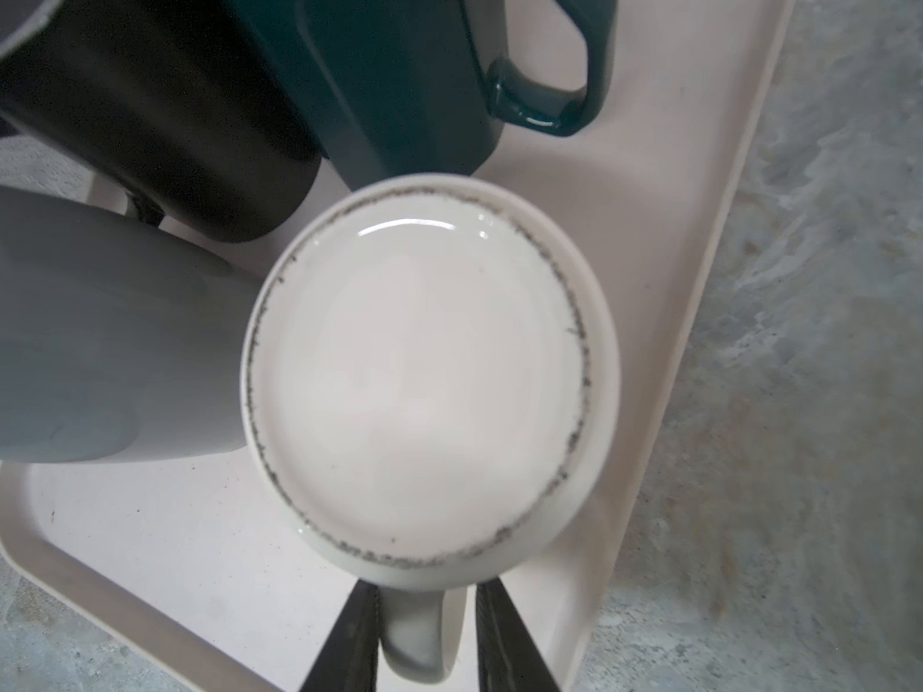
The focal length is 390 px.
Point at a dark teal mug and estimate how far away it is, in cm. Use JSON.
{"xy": [401, 80], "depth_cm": 11.3}
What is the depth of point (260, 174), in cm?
15.9
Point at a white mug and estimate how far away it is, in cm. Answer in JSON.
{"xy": [432, 378], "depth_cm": 7.6}
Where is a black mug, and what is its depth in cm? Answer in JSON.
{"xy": [135, 80], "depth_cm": 10.9}
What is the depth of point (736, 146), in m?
0.148
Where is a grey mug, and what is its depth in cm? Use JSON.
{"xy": [65, 324], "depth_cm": 9.6}
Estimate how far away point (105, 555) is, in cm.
19.3
